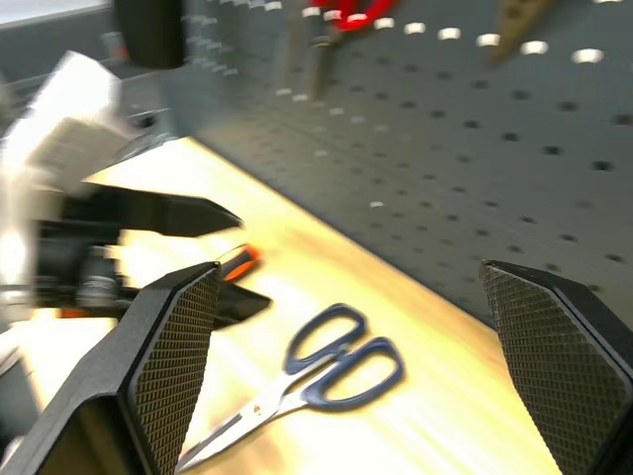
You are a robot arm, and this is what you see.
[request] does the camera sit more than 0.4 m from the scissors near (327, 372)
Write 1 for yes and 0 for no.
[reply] 0
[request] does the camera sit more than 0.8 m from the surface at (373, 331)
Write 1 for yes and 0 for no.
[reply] 0
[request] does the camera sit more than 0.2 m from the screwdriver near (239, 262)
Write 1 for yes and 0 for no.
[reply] 1
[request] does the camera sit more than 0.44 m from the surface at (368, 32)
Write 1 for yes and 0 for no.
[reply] 0
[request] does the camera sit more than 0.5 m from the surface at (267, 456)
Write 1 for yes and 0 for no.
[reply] 0
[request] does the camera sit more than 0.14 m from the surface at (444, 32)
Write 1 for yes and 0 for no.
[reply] 1
